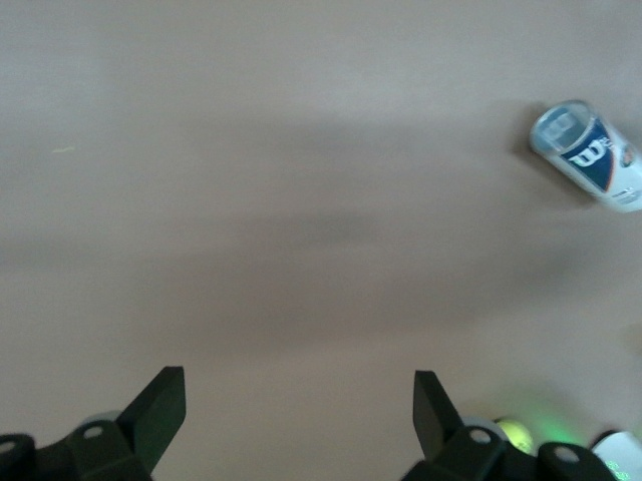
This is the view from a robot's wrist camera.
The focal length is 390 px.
[INFO] range to pixel [121, 116]: 13.7 inches
[INFO] Euclidean the can near [592, 156]–pixel [112, 100]: 22.1 inches
[INFO] depth to pixel [336, 307]: 19.6 inches
